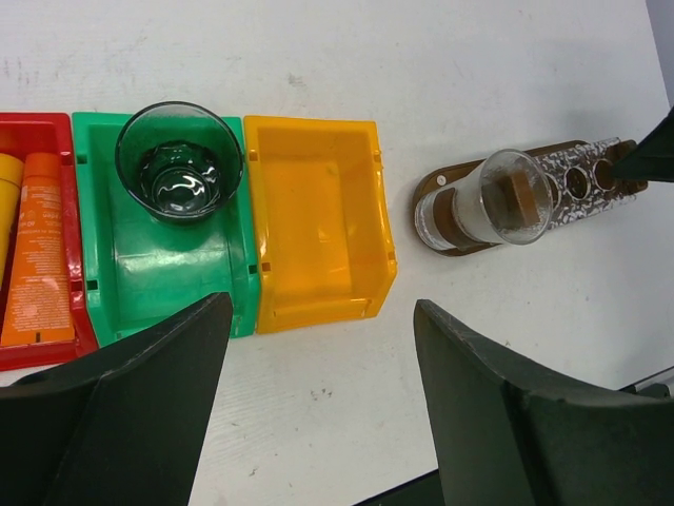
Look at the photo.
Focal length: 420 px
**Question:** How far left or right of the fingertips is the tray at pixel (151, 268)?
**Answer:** It comes to 6.3 inches to the left.

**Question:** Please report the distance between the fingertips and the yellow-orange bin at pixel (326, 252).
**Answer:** It measures 10.8 inches.

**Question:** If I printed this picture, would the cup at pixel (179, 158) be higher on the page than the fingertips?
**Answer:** Yes.

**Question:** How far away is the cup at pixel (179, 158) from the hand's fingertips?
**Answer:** Roughly 9.4 inches.

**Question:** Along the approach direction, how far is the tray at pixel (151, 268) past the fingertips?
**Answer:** Around 5.5 inches to go.

